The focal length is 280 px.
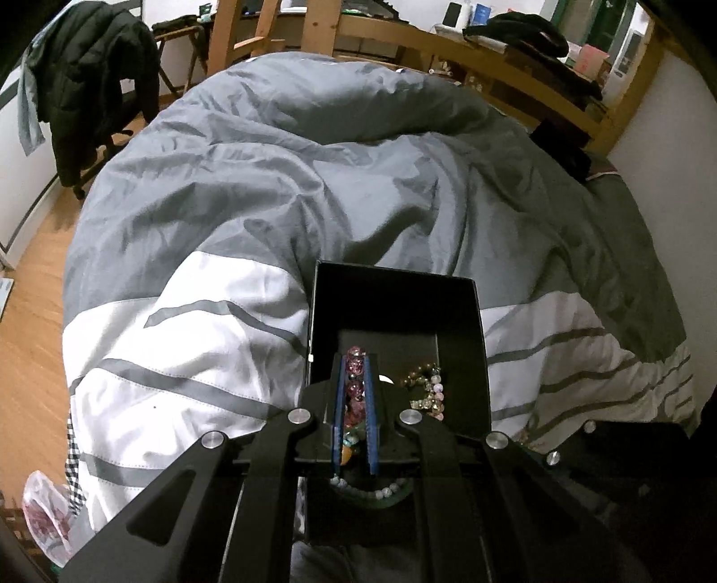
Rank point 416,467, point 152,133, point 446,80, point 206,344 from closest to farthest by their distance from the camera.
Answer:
point 416,467, point 206,344, point 152,133, point 446,80

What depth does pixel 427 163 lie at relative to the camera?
27.5 centimetres

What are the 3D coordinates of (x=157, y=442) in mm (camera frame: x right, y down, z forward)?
(-88, 64, 86)

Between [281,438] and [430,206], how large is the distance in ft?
0.82

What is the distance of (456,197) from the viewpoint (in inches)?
10.82

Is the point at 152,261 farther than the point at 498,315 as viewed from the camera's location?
No

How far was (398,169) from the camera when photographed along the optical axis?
0.859 feet

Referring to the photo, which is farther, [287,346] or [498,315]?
[498,315]

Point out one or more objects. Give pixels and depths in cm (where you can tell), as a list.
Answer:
- open black box [395,305]: 21.7 cm
- pink bead bracelet [355,369]
- chair [128,100]

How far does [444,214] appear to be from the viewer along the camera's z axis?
26.9 cm

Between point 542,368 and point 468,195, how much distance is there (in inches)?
8.26

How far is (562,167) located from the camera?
414 mm

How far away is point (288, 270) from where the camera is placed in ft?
0.61

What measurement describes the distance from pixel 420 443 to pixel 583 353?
0.27 metres

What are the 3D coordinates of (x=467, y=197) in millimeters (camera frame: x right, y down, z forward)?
(130, -119, 290)

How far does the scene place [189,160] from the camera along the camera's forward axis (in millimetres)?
205

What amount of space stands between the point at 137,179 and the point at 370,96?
288 mm

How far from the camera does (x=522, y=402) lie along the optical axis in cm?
21.1
